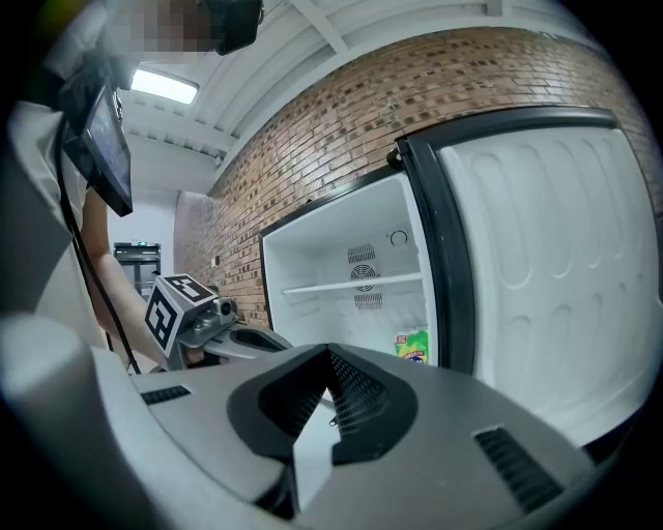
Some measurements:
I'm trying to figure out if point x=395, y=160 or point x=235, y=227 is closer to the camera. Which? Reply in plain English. Looks like point x=395, y=160.
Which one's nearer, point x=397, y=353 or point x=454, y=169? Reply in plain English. Closer: point x=454, y=169
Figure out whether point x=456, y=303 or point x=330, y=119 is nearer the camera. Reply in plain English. The closer one is point x=456, y=303.
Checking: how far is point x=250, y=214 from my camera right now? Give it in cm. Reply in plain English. 107.6 centimeters.
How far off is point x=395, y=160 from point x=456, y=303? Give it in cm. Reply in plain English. About 20.7 centimeters apart.
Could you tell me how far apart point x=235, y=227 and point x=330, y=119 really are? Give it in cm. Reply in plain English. Roughly 109.0 centimeters.
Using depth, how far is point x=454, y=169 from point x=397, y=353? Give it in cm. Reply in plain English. approx 43.0 centimeters
